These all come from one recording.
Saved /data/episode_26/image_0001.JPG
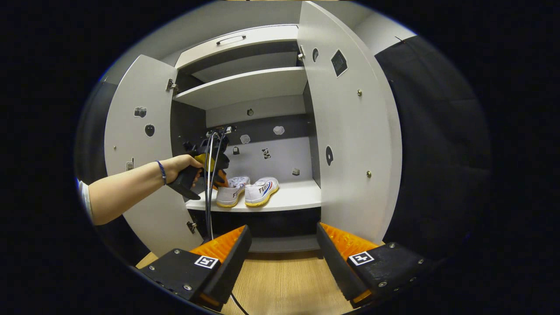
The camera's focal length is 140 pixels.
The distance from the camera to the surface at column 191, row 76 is 436 mm.
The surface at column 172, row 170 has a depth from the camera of 226 mm.
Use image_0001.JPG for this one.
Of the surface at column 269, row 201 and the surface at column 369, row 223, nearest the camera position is the surface at column 369, row 223.
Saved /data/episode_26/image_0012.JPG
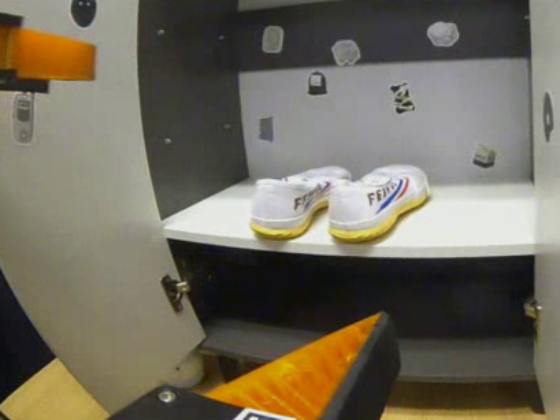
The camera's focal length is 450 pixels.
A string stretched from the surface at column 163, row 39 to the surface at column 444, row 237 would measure 484 mm.
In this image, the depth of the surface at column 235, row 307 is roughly 741 mm.
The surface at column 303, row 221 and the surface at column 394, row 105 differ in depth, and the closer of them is the surface at column 303, row 221.
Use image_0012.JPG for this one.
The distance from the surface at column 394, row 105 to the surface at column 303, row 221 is 310 mm.
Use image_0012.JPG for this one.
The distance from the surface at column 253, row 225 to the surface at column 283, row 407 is 425 mm.
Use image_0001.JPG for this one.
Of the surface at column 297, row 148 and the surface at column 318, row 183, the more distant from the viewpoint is the surface at column 297, row 148.
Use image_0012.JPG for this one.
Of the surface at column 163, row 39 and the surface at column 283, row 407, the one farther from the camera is the surface at column 163, row 39.
